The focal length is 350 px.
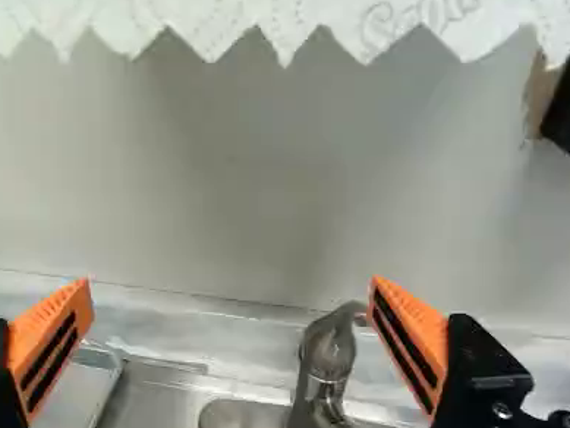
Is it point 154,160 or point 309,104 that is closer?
point 309,104

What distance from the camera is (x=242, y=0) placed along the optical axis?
8.9 centimetres

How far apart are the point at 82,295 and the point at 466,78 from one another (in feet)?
0.987

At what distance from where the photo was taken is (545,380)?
448mm

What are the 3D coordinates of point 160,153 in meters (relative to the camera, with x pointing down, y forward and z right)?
(-0.061, 0.332, -0.124)

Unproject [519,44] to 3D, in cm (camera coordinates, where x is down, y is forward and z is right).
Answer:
(-12.0, 27.2, 16.3)

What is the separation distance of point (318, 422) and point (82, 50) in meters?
0.383

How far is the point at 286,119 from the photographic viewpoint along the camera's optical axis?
308 mm

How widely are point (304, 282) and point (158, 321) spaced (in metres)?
0.200

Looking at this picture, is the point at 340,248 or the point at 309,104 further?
the point at 340,248

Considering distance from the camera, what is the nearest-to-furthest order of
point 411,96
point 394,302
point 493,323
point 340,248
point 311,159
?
point 394,302 → point 411,96 → point 311,159 → point 340,248 → point 493,323

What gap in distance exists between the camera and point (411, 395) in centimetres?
47.7

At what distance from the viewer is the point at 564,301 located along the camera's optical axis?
1.375 ft

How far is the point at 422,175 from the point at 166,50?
24.8cm

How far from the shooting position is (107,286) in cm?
44.8

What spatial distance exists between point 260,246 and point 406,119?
0.634ft

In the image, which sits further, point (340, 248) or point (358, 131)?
point (340, 248)

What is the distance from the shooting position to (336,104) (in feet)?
0.985

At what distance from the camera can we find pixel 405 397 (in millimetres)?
475

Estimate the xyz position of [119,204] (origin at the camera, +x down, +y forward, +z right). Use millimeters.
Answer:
(-11, 370, -186)

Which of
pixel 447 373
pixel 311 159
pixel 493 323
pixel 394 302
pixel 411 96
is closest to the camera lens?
pixel 447 373

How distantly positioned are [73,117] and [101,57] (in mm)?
71

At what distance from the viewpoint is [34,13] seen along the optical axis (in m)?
0.090
